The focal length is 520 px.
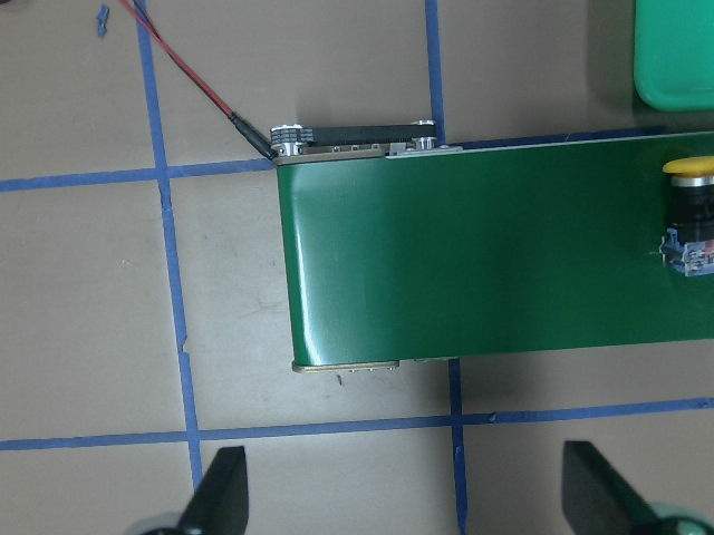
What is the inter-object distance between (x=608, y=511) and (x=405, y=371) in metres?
0.344

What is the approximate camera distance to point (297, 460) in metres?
0.473

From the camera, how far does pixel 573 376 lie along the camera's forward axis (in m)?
0.455

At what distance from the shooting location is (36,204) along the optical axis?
45.2 centimetres

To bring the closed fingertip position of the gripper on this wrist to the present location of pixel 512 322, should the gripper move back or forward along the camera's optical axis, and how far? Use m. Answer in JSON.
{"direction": "forward", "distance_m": 0.217}

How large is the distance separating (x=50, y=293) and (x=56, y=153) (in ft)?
0.406

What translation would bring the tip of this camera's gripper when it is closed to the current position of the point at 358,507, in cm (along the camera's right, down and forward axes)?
(-1.4, 16.2, 31.6)

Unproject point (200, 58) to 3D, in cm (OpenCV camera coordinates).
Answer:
(-13.4, -17.7, 43.2)

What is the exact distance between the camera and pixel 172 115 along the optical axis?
43.9 cm

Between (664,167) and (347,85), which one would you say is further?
(347,85)

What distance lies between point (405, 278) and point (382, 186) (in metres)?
0.068

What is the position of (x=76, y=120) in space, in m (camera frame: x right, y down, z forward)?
(-0.243, -0.127, 0.442)

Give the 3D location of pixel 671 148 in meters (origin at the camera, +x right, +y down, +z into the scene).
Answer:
(0.220, -0.086, 0.365)

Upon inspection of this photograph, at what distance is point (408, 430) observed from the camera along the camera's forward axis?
466 millimetres

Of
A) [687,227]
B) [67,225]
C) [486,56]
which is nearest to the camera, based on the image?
[687,227]

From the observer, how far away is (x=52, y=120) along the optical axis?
44.3 cm

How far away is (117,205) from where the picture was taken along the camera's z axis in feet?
1.476

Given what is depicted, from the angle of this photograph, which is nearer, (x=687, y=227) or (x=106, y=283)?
(x=687, y=227)

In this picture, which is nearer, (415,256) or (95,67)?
(415,256)

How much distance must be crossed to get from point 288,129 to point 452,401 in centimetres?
27.1

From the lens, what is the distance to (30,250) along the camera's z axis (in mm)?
457

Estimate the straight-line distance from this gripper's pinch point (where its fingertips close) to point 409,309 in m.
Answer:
0.221

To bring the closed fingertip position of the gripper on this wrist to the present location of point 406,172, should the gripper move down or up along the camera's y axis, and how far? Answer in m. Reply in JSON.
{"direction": "up", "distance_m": 0.127}

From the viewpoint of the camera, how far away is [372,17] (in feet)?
1.390

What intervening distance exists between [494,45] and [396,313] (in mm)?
236

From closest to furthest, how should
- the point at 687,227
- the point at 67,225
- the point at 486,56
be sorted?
the point at 687,227 → the point at 486,56 → the point at 67,225

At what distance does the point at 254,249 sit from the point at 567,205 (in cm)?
25.4
